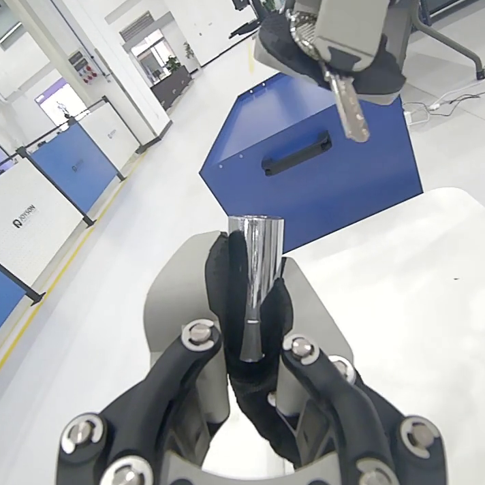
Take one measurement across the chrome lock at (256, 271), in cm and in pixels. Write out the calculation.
True size ≈ 4.9 cm
Endpoints: (256, 216), (256, 360)
Size in pixels = 360 - 216 = 144 px
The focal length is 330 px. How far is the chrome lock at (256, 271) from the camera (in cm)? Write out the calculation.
Distance from the camera = focal length * true size / size in pixels = 330 * 4.9 / 144 = 11.2 cm
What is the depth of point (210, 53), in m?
6.612
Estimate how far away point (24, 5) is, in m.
4.099
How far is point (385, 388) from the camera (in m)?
0.399
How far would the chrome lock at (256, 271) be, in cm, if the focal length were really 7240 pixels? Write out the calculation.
Distance from the camera = focal length * true size / size in pixels = 7240 * 4.9 / 144 = 246.4 cm
